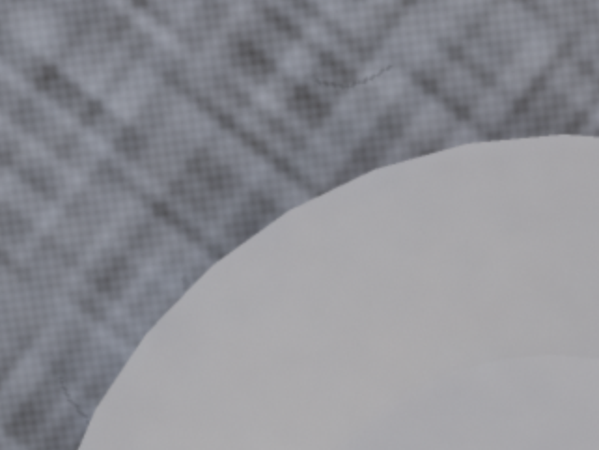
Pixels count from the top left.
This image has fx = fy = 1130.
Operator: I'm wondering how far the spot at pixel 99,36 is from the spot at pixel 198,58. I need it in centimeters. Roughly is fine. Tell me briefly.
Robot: That's roughly 2 cm.
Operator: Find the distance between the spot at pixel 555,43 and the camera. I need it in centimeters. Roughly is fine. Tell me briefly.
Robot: Close to 22 cm.
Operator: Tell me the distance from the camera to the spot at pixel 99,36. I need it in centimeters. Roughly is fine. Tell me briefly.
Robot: That's 22 cm.
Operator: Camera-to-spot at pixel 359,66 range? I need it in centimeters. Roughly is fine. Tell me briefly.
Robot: The spot at pixel 359,66 sits about 22 cm away.
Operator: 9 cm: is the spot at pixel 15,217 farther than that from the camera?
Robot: Yes
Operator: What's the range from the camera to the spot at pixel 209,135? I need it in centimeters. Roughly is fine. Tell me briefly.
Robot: 22 cm, roughly.
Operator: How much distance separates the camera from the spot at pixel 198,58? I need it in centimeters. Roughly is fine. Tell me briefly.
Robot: The camera is 22 cm from the spot at pixel 198,58.
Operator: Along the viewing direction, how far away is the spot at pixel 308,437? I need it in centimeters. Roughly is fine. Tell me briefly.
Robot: It's roughly 22 cm from the lens.
